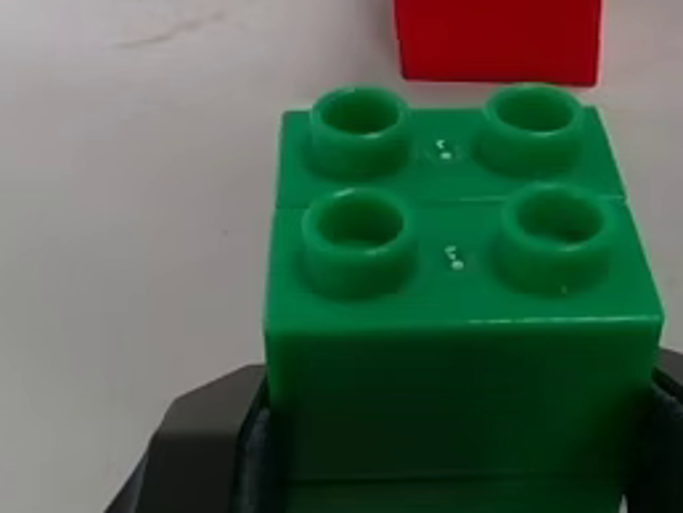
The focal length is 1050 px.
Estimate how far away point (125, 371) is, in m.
0.113
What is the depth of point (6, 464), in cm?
10.8
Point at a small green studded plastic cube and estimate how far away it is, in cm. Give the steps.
Pixel: (464, 308)
Edge pixels: (267, 285), (648, 279)
Size in the image = sqrt((648 - 267)^2 + (285 - 279)^2) = 381 px
True size ≈ 3.0 cm
Depth = focal length * true size / size in the image = 1050 * 3.0 / 381 = 8.3 cm
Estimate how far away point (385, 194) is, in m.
0.088
